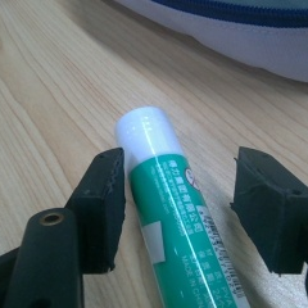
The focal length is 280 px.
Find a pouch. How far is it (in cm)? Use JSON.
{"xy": [284, 45], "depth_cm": 12.2}
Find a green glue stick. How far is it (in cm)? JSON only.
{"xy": [168, 211], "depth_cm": 8.1}
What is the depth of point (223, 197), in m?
0.119
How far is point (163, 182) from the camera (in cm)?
8.7
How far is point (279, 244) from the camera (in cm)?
7.1
